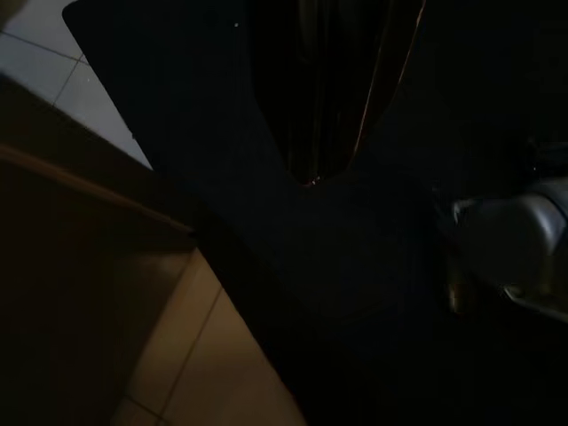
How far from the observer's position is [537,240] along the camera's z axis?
263mm

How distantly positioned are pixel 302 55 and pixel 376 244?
0.441 meters

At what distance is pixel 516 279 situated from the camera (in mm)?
289

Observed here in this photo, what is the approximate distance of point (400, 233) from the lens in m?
0.479

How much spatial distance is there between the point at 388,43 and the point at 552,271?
27.7 centimetres

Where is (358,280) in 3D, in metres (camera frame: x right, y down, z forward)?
(0.100, 0.096, 0.484)

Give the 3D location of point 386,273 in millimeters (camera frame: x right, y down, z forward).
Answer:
(136, 86, 478)

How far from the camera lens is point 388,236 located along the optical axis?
18.97 inches

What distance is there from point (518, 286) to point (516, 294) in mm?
91

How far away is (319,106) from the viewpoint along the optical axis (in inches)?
2.92

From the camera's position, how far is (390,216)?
1.590ft

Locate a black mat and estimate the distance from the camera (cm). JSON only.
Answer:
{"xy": [293, 223], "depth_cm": 51.0}

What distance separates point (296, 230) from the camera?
0.508 meters

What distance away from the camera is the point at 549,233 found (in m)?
0.256

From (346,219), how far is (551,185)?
9.90 inches
